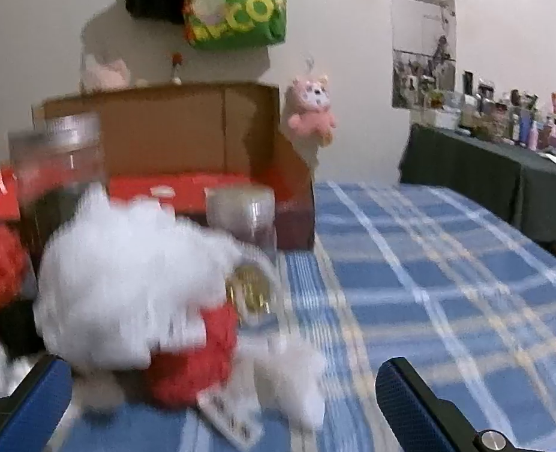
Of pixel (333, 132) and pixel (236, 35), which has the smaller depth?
Pixel (236, 35)

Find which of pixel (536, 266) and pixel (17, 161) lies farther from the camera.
Pixel (536, 266)

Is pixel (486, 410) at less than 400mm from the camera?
Yes

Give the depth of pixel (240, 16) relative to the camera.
1036mm

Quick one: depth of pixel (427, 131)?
1271mm

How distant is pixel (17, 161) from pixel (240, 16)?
1078mm

